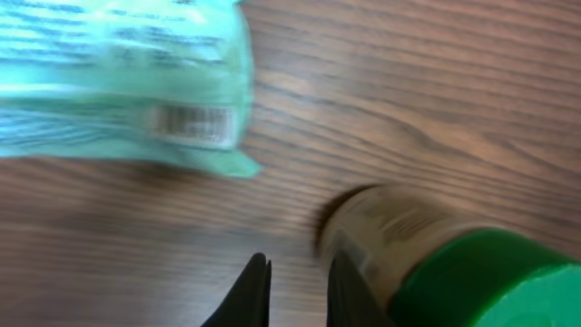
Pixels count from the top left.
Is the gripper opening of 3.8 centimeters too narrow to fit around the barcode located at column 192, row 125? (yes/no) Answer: no
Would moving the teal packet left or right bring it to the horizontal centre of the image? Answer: right
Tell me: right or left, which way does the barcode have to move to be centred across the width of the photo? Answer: right
